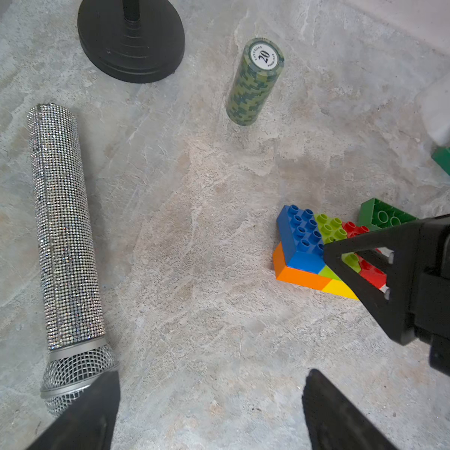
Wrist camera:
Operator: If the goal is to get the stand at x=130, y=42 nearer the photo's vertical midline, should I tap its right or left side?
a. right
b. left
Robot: b.
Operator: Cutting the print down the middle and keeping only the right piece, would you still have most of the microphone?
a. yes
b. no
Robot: b.
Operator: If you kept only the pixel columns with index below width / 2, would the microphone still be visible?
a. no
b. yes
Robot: b.
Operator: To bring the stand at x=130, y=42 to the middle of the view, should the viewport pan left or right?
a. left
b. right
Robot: a.
